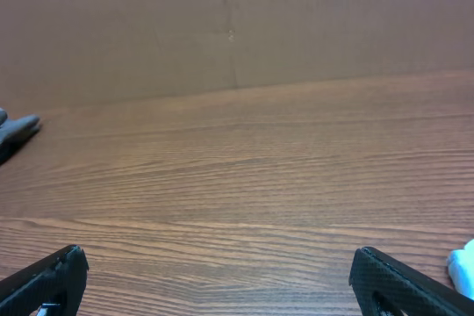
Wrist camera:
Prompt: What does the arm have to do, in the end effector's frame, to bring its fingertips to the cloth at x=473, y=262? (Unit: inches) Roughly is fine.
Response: It's 8 in right, 4 in down and 4 in forward.

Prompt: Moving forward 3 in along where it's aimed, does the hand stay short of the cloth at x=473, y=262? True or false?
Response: true

